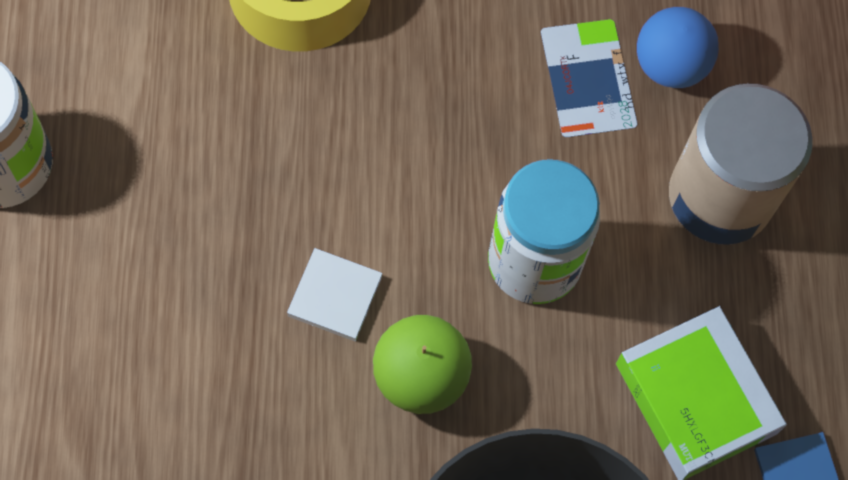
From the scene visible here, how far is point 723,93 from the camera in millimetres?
1034

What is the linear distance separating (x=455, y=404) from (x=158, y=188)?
25.4 cm

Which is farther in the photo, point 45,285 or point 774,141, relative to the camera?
point 45,285

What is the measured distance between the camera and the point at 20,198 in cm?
109.6

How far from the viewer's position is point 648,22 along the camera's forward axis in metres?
1.13

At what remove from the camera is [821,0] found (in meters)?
1.18

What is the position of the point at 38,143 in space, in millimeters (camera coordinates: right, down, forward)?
(-255, -64, 1069)

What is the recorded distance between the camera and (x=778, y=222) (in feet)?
3.68

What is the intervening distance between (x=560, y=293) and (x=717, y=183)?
13.1 cm

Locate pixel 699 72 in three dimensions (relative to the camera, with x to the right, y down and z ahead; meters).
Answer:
(0.190, -0.116, 1.117)

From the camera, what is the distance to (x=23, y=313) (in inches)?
42.62

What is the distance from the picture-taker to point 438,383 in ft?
3.35

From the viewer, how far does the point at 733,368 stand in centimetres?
105.5

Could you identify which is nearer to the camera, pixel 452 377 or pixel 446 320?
pixel 452 377

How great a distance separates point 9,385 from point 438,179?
0.32 meters

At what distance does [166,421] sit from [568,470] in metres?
0.27
